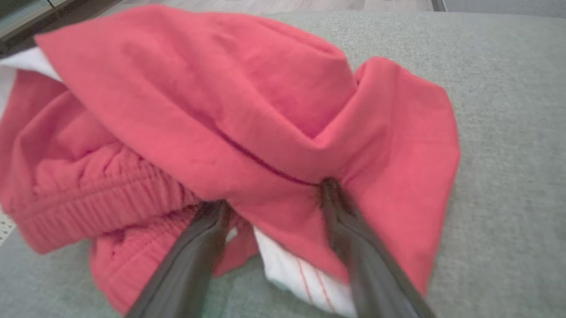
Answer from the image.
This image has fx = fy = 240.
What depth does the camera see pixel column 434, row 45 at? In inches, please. 6.5
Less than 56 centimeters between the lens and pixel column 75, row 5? Nope.
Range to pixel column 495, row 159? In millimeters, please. 102
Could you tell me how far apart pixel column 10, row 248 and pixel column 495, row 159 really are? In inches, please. 9.1
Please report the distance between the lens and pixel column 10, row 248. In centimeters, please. 11.0
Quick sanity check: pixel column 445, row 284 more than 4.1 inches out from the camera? Nope.
